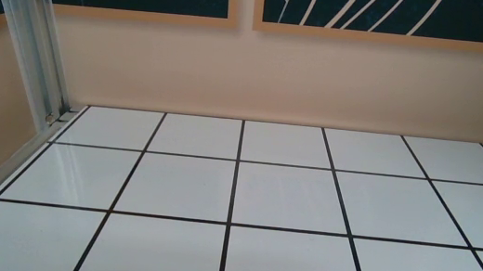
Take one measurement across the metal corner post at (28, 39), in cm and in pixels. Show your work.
Physical size ≈ 5.1 cm
Endpoints: (13, 44), (55, 33)
Size in the image = √((55 - 13)² + (44 - 33)²) = 43 px
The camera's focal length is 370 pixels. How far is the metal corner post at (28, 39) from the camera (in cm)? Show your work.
Distance from the camera = focal length · physical size / size in the image = 370 · 5.1 / 43 = 43.9 cm
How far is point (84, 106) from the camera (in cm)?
50.9
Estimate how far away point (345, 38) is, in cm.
44.4
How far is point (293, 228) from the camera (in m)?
0.30
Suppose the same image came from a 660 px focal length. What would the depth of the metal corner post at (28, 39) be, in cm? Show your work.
Distance from the camera = focal length · physical size / size in the image = 660 · 5.1 / 43 = 78.3 cm
